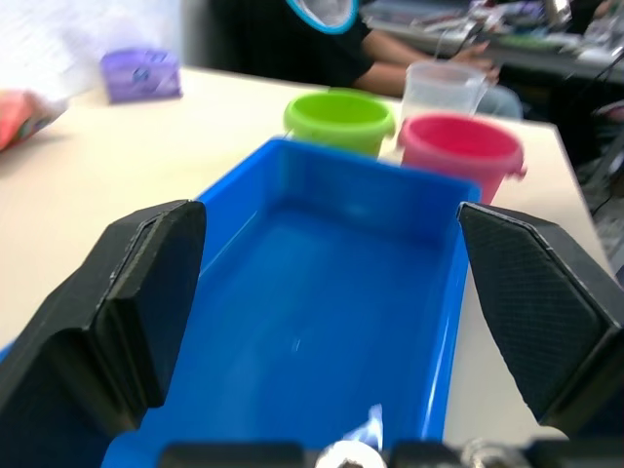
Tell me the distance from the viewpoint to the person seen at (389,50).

41.1 in

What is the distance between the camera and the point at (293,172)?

14.4 in

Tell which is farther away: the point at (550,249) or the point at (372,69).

The point at (372,69)

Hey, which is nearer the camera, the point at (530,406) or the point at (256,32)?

The point at (530,406)

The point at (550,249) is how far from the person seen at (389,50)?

43.9 in

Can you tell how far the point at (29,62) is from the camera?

23.8 in

